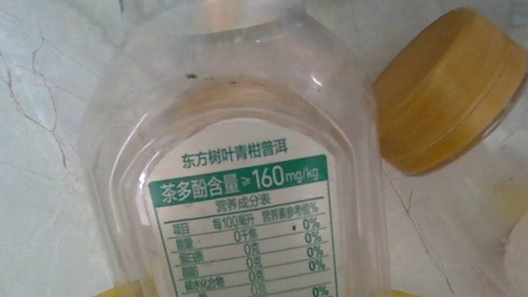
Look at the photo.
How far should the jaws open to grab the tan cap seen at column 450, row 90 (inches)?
approx. 1.4 inches
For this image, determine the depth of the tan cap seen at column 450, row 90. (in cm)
approx. 7.8 centimeters
